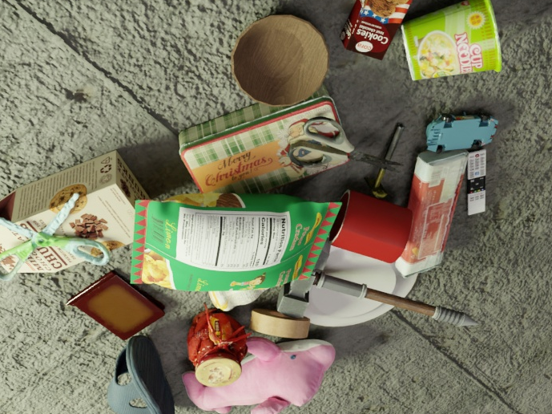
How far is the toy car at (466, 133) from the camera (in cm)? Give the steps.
Opposite edges: (425, 134), (496, 129)
Actual size across the line of sight: about 9.9 cm
Size in pixels = sqrt((496 - 425)^2 + (134 - 129)^2) = 71 px
Focal length: about 740 px
Distance from the camera = focal length * actual size / size in pixels = 740 * 9.9 / 71 = 103.2 cm
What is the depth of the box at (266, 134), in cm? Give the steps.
Opposite edges: (189, 173), (340, 119)
Actual size across the line of sight: about 20.9 cm
Size in pixels = sqrt((340 - 189)^2 + (173 - 119)^2) = 160 px
Distance from the camera = focal length * actual size / size in pixels = 740 * 20.9 / 160 = 96.7 cm
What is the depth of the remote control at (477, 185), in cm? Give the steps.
Opposite edges: (476, 150), (476, 214)
Actual size across the line of sight: about 9.7 cm
Size in pixels = 214 - 150 = 64 px
Distance from the camera = focal length * actual size / size in pixels = 740 * 9.7 / 64 = 112.2 cm
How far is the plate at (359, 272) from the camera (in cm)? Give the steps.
Opposite edges: (322, 266), (409, 292)
Actual size across the line of sight: about 14.7 cm
Size in pixels = sqrt((409 - 322)^2 + (292 - 266)^2) = 91 px
Distance from the camera = focal length * actual size / size in pixels = 740 * 14.7 / 91 = 119.5 cm
